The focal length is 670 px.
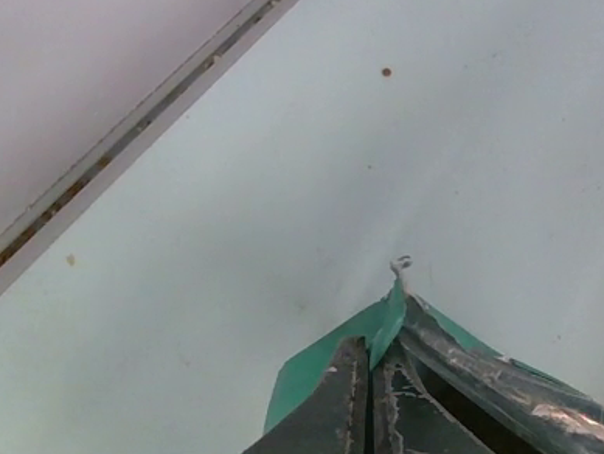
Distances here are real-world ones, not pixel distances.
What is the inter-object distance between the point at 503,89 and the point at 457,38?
2.53 inches

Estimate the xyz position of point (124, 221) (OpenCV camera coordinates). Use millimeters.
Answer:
(-131, -3, 522)

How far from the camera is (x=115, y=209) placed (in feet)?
1.72

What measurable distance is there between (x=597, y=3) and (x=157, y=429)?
0.55 meters

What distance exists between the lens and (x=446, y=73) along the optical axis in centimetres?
59.2

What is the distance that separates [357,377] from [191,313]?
396 millimetres

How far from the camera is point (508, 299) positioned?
0.52 m

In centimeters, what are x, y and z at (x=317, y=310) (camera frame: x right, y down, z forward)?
(1.3, 6.3, 50.7)

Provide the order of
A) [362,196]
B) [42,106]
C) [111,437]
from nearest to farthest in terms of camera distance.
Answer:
[111,437] < [42,106] < [362,196]

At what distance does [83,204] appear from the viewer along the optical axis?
0.53 meters

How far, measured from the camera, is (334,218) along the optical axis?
1.754 ft

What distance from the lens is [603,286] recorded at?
1.736ft

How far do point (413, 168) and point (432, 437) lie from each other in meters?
0.48

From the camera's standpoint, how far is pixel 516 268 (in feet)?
1.74

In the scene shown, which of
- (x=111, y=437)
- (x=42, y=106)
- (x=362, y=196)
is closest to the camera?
(x=111, y=437)

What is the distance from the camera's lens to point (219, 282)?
20.08 inches

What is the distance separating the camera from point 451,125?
0.57 m

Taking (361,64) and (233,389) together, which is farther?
(361,64)

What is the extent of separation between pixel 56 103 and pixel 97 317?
15.8 centimetres

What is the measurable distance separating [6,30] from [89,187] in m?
0.14

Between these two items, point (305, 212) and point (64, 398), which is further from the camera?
point (305, 212)

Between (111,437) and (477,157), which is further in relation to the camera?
(477,157)

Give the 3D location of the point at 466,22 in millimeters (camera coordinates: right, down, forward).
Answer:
(153, -188, 615)
